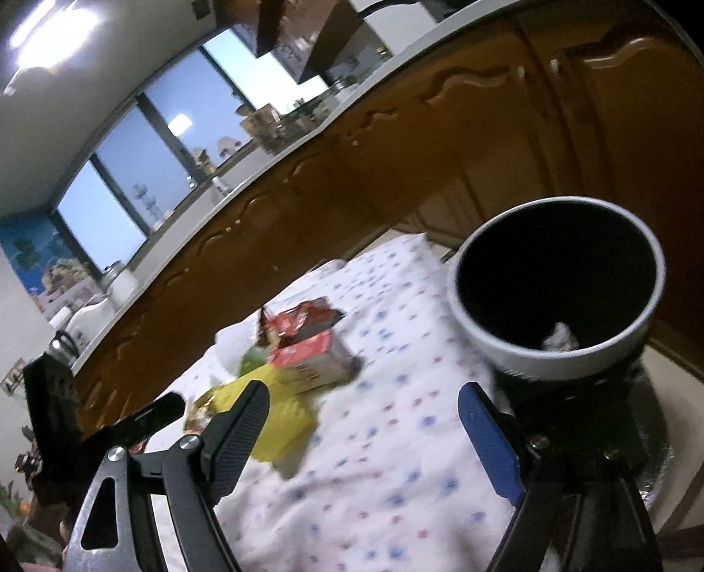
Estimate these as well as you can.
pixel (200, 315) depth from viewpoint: 5.2 feet
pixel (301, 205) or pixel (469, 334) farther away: Pixel (301, 205)
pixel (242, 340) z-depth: 1.4 feet
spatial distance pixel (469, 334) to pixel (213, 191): 7.0 feet
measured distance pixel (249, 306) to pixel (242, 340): 4.3 feet
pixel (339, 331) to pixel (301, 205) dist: 4.4 feet
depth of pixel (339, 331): 1.1 feet
